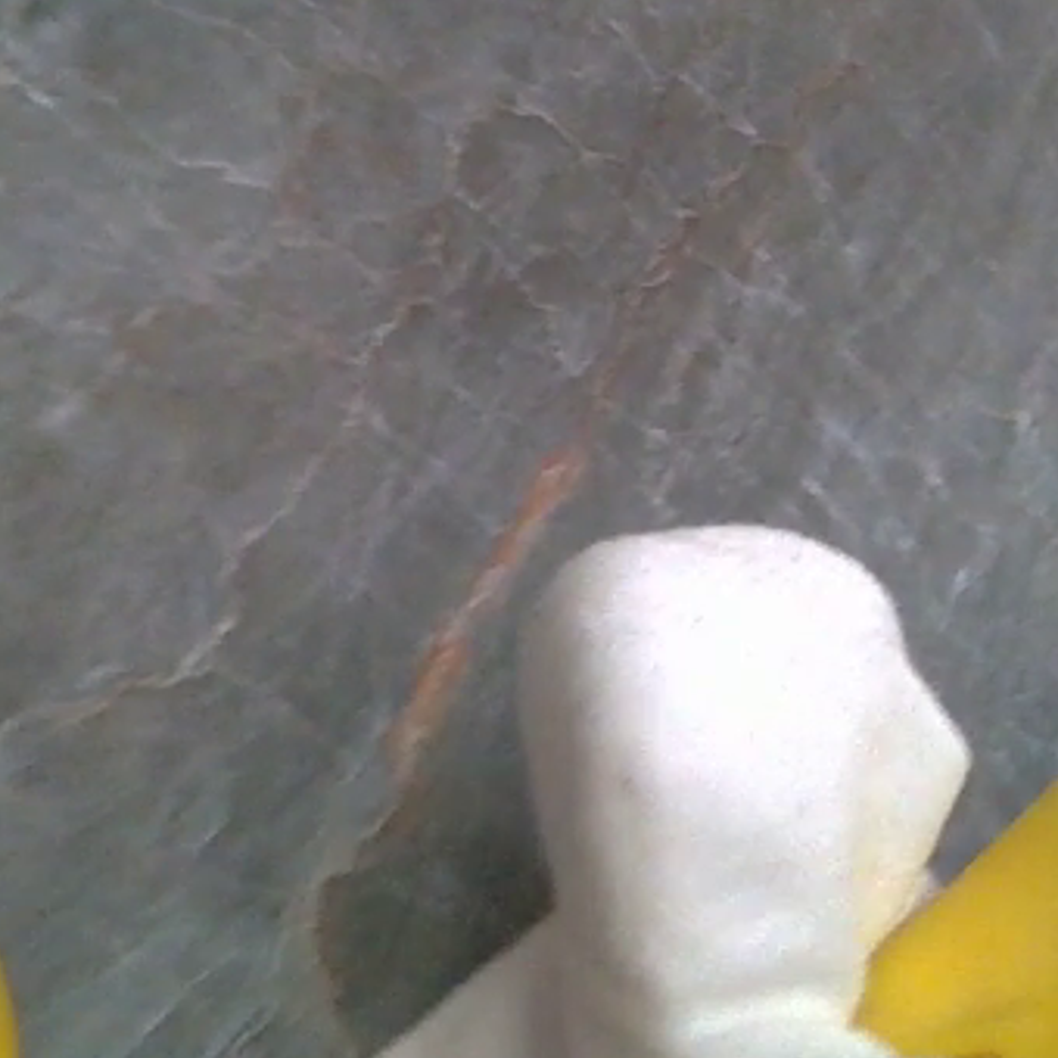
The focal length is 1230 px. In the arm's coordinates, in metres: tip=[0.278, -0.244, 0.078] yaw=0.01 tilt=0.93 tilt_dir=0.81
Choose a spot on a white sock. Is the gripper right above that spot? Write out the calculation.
White sock: at (711, 795)
Where the gripper would land: (231, 914)
Offset right in the picture ≈ 0.022 m
Offset up in the picture ≈ 0.015 m
Picture right, in the arm's axes = (cos(yaw), sin(yaw)) = (cos(0.01), sin(0.01)) = (1.000, 0.010)
Picture up, in the arm's axes = (-sin(yaw), cos(yaw)) = (-0.010, 1.000)
Move = offset right × picture right + offset up × picture up = 0.022 × (1.000, 0.010) + 0.015 × (-0.010, 1.000) = (0.022, 0.015) m
Target = tip + move = (0.278, -0.244) + (0.022, 0.015) = (0.300, -0.229) m
Distance to move = √(0.022² + 0.015²) = 0.027 m
Lined up (within 0.02 m)? 0.027 ≥ 0.02, so no
